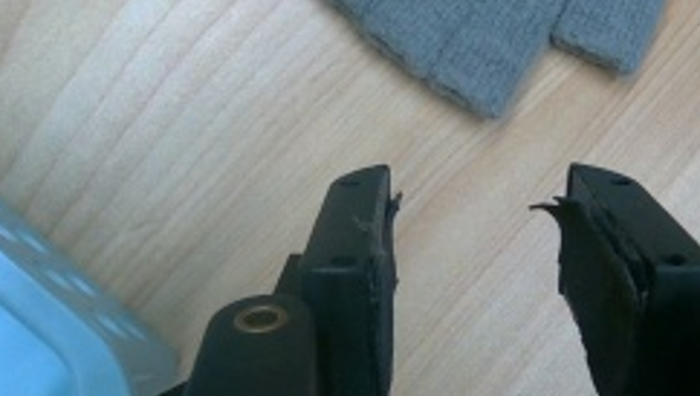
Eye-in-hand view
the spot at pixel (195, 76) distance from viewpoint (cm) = 18.8
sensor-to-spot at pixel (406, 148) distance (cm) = 18.6
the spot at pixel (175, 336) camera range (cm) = 17.4
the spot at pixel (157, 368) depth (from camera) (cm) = 15.3
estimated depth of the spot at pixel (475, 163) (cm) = 18.6
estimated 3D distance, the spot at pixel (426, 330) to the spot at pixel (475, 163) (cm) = 5.2
